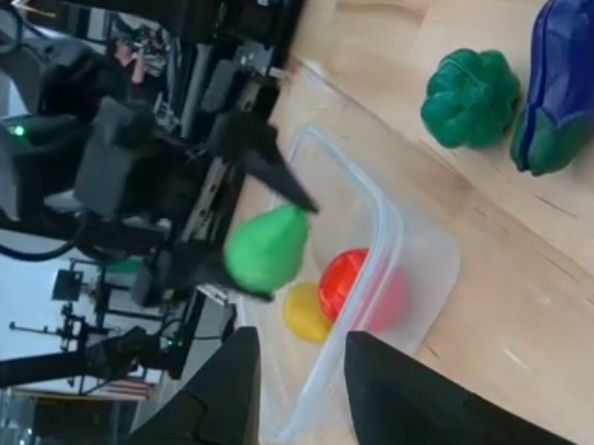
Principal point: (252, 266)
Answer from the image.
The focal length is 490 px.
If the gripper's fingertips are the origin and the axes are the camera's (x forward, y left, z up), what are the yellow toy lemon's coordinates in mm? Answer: (262, -34, -23)
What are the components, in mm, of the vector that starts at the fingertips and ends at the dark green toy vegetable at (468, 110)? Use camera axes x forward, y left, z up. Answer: (131, -99, 96)
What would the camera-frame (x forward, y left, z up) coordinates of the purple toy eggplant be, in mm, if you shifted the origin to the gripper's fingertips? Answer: (78, -121, 115)
